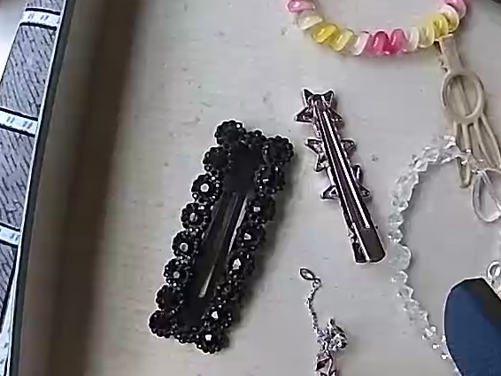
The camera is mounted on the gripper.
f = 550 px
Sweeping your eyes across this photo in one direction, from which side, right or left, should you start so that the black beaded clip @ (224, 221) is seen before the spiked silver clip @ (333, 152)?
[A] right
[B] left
B
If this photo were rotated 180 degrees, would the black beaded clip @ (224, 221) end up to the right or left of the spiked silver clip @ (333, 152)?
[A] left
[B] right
B
